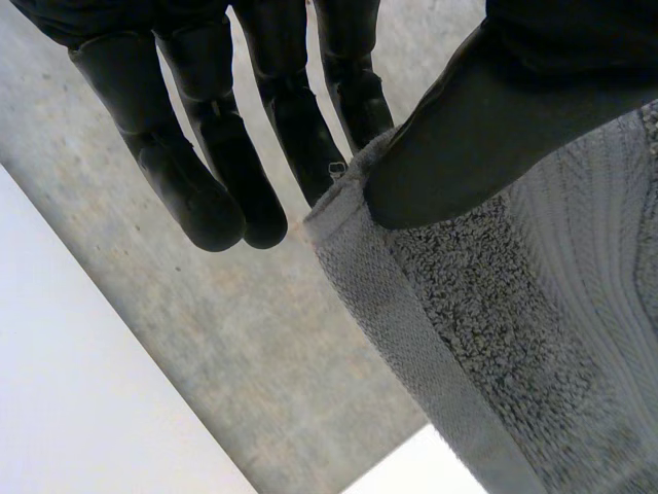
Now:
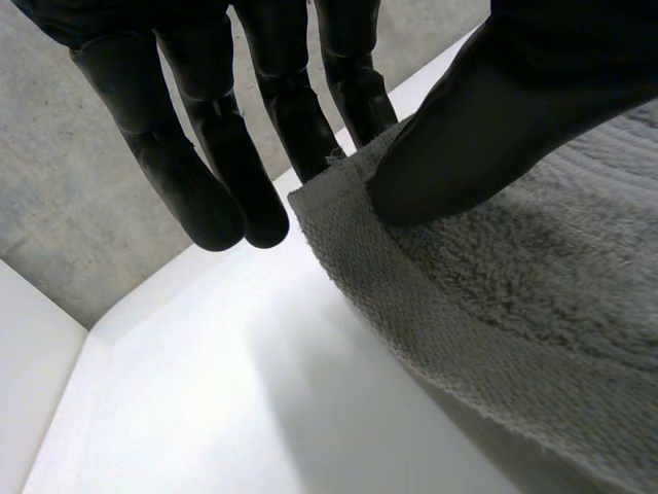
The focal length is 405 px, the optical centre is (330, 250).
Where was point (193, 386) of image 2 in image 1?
out of view
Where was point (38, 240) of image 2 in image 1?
[266, 457]
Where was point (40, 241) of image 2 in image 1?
[267, 458]
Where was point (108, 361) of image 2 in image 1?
out of view
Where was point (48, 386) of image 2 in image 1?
out of view
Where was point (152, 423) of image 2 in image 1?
out of view
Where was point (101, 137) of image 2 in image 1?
[316, 379]
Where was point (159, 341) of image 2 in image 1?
out of view
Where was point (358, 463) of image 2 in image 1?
out of view
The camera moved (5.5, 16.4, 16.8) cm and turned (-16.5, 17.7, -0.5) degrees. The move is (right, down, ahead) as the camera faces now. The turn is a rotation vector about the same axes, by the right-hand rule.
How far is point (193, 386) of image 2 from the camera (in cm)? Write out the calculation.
Match in image 1: out of view, so can't triangulate
Depth by eye ≈ 26.7 cm
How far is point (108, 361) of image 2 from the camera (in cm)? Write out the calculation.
Match in image 1: out of view, so can't triangulate
Depth by eye ≈ 40.4 cm
